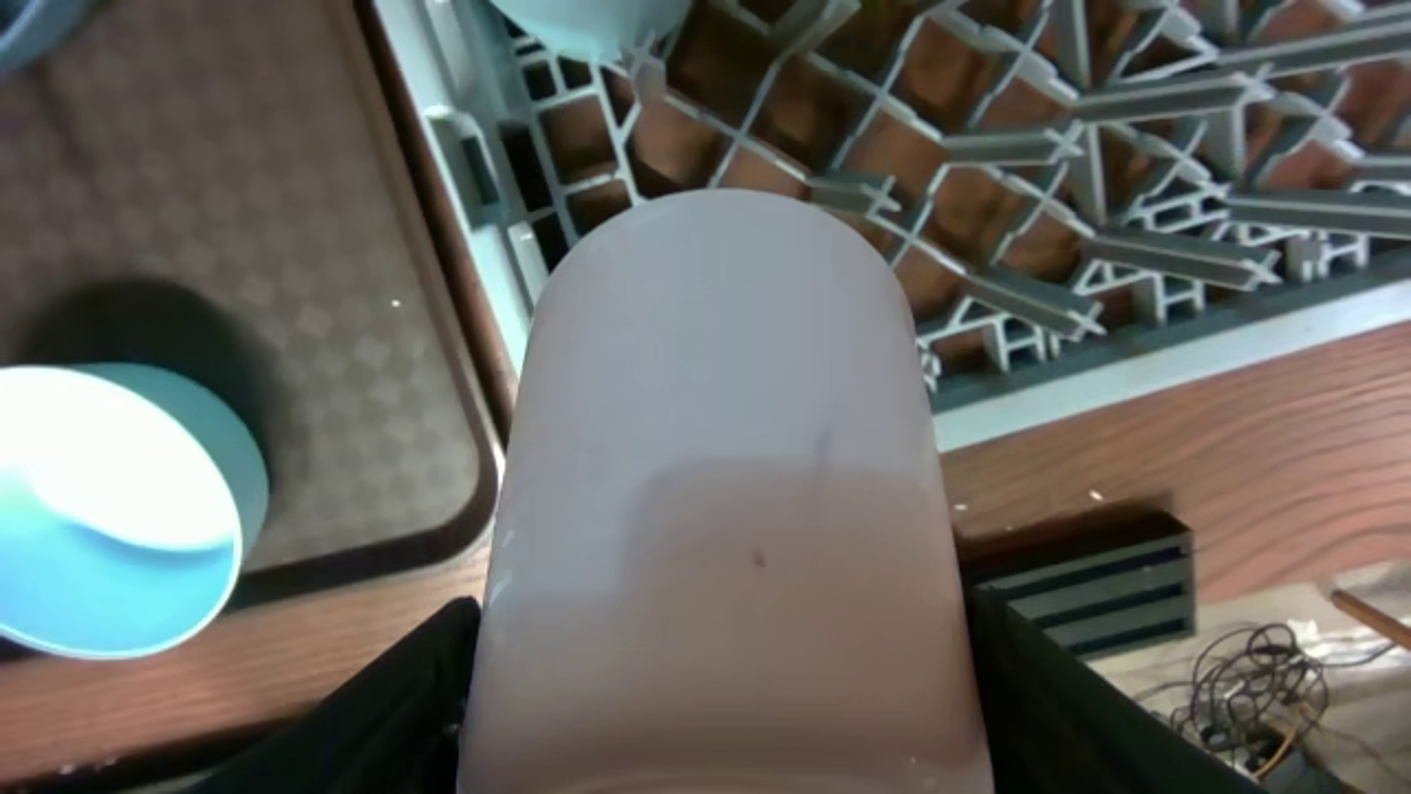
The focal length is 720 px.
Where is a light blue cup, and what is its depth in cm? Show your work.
Pixel: (135, 477)
Endpoints: (134, 365), (134, 656)
Apparent size = 656 - 365 = 291 px
True size ≈ 11.5 cm
Depth = focal length · true size / apparent size = 720 · 11.5 / 291 = 28.5 cm
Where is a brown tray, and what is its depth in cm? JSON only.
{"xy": [217, 254], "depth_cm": 28.2}
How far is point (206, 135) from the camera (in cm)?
26.9
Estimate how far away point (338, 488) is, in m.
0.315
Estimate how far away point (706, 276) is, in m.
0.097
